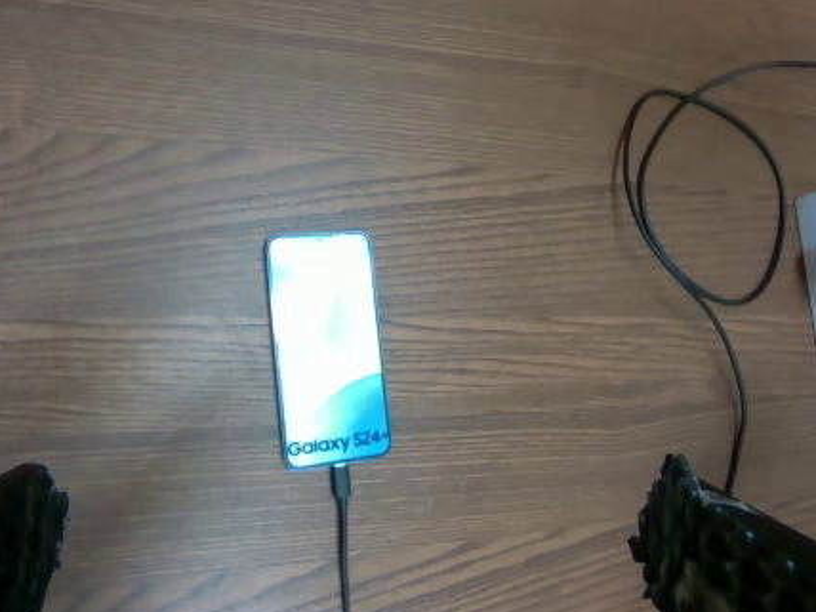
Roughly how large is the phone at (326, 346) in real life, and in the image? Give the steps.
Physical size ~ 15.8 cm
Endpoints: (316, 233), (338, 463)
Size in the image = sqrt((338 - 316)**2 + (463 - 233)**2) = 231 px
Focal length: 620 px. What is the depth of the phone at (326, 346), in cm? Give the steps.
Distance from the camera = focal length * physical size / size in the image = 620 * 15.8 / 231 = 42.4 cm
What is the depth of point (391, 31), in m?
0.488
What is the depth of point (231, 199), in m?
0.429
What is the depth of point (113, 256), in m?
0.400
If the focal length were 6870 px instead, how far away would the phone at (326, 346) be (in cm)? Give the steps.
Distance from the camera = focal length * physical size / size in the image = 6870 * 15.8 / 231 = 469.9 cm
